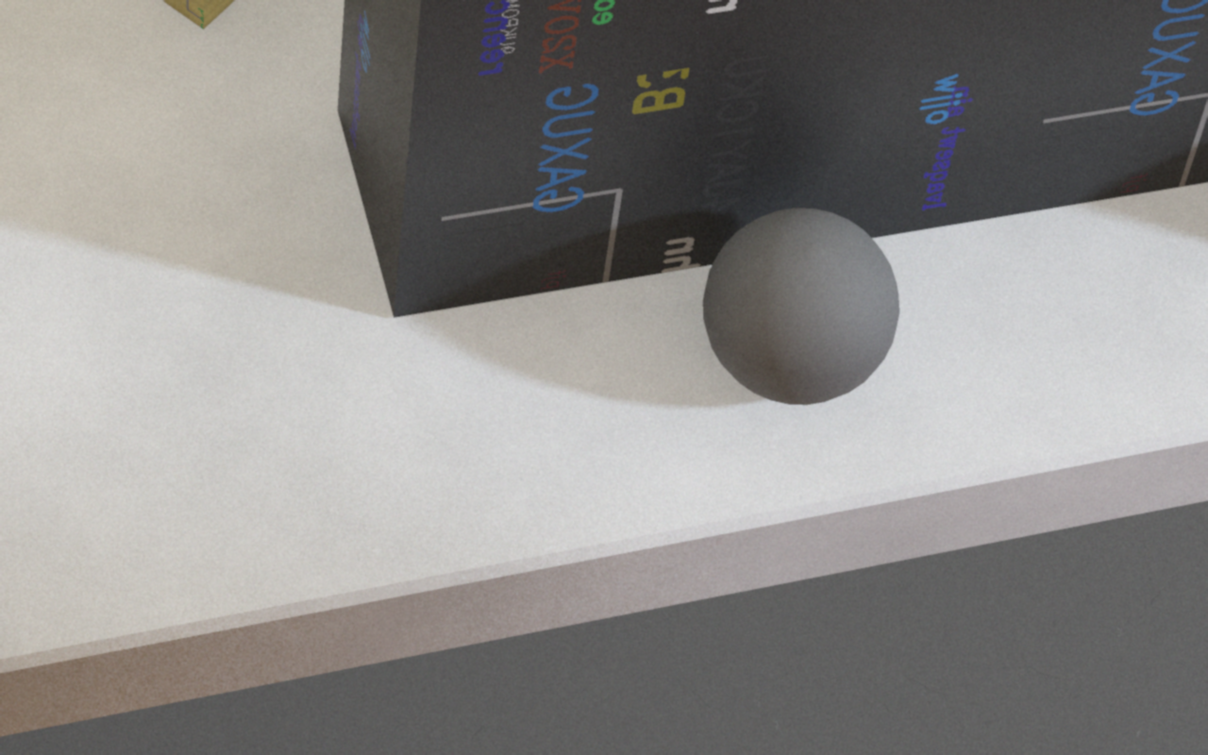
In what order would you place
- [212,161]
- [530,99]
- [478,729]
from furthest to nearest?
[478,729] → [212,161] → [530,99]

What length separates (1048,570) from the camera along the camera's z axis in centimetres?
191.4

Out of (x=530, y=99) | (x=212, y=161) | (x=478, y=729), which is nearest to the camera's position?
(x=530, y=99)

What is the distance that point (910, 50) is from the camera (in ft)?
3.03

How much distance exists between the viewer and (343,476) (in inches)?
37.01

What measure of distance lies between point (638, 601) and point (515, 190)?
0.297 ft

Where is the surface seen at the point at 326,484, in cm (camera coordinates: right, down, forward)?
(-5.6, 2.1, 93.9)

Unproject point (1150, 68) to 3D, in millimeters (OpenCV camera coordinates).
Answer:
(111, -63, 952)

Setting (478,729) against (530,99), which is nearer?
(530,99)

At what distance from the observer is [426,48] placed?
883 mm

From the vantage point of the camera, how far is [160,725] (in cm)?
184.1

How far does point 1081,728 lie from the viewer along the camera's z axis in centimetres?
187.6

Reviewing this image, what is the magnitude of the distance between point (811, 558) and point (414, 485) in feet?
0.28

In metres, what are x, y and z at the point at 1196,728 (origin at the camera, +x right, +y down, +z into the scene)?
(0.238, 0.141, 1.880)

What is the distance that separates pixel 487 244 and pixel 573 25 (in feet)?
0.24

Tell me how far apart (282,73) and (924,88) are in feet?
0.47

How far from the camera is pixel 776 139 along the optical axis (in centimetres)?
94.0

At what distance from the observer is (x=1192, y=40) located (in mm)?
947

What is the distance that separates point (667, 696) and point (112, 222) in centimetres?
92.2

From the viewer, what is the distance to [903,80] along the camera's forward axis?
93.3 centimetres

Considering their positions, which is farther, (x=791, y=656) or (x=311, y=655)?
(x=791, y=656)

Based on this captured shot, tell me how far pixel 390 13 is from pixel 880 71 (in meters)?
0.10

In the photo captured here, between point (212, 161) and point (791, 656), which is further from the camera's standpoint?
point (791, 656)
